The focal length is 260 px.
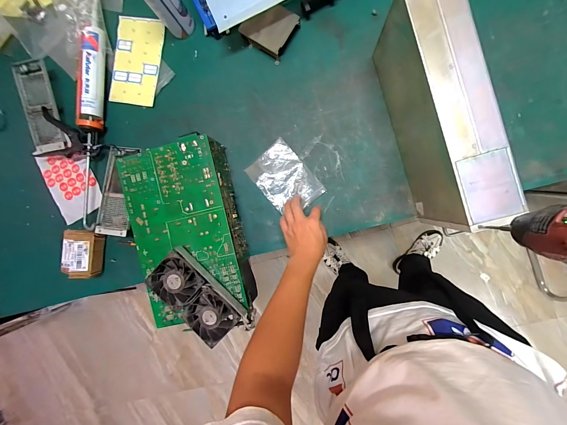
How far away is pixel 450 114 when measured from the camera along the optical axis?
397 millimetres

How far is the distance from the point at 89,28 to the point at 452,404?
983 mm

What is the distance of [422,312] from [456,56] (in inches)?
16.05

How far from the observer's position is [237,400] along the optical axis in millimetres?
335

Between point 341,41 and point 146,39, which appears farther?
point 146,39

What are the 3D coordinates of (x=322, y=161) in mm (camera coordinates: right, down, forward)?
(95, -121, 628)

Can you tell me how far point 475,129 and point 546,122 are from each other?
33.0 centimetres

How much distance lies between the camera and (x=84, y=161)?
0.69 metres

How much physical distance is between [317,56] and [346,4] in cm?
13.3

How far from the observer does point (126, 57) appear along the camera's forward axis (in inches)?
26.87

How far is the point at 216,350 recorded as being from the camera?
56.09 inches

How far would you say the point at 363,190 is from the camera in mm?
613

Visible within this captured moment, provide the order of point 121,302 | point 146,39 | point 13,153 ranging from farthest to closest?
point 121,302 → point 13,153 → point 146,39

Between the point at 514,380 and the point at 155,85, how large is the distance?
2.848 ft

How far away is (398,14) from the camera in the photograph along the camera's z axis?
0.43 metres

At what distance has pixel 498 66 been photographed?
0.57 metres

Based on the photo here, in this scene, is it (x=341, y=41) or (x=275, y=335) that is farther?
(x=341, y=41)

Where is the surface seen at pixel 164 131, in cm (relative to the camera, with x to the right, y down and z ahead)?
(-30.2, -20.6, 66.2)

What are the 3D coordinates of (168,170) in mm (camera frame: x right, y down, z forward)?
(-242, -88, 554)

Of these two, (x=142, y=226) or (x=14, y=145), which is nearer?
(x=142, y=226)

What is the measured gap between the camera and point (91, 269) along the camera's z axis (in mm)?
667

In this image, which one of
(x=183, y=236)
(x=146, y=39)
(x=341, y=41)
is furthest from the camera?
(x=146, y=39)

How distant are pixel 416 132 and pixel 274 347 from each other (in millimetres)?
457
